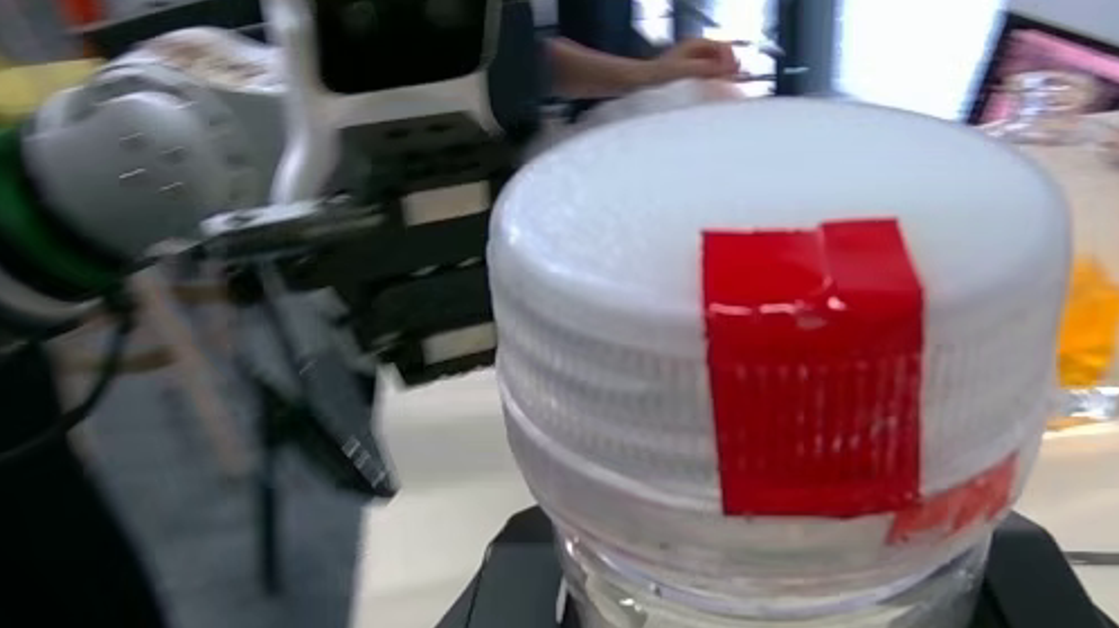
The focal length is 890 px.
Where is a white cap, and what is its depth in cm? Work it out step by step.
Position in the image: (721, 451)
Edge pixels: (500, 341), (1052, 341)
Apparent size = 1052 - 500 = 552 px
Actual size ≈ 3.6 cm
Distance from the camera = focal length × actual size / apparent size = 890 × 3.6 / 552 = 5.8 cm
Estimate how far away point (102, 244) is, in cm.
27.7
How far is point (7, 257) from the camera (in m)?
0.277
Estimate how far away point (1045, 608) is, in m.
0.066
